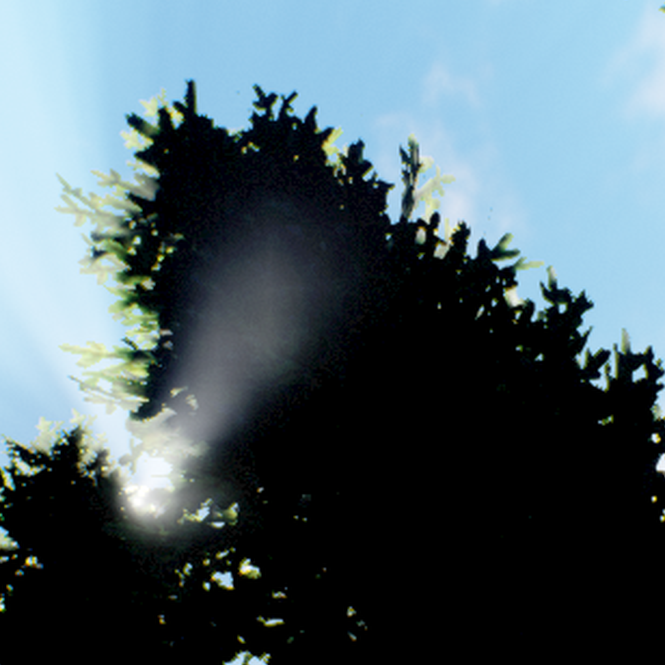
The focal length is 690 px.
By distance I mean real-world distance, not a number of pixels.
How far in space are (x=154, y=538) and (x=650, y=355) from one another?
375cm

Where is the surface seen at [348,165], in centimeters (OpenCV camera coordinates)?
(16, -133, 602)

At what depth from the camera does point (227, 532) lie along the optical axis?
3.85 meters

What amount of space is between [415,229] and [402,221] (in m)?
0.38

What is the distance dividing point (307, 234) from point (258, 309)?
0.79m

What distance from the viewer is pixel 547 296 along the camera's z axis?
5.44 meters

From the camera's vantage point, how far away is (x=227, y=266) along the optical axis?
20.2ft

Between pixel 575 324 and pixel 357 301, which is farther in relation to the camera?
pixel 357 301

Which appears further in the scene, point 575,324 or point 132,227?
point 132,227

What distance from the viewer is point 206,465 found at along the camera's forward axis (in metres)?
3.90

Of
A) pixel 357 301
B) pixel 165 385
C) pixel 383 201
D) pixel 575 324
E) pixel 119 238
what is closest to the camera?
pixel 575 324

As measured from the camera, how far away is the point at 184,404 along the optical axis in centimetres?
472

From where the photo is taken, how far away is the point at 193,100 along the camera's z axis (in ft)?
19.1

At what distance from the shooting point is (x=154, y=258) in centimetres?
568

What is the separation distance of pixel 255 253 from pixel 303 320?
242 centimetres

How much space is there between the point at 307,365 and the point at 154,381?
148 centimetres

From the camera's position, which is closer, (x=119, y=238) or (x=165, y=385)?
(x=165, y=385)

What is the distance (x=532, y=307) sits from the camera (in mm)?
4676

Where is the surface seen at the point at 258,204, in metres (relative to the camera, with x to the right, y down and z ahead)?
(-0.57, -0.98, 5.92)

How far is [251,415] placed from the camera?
376 cm

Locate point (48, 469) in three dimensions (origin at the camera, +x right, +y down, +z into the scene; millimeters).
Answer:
(-4251, 2159, 10960)

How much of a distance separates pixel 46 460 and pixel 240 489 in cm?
807

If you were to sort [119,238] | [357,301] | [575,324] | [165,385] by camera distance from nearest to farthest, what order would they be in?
1. [575,324]
2. [165,385]
3. [357,301]
4. [119,238]
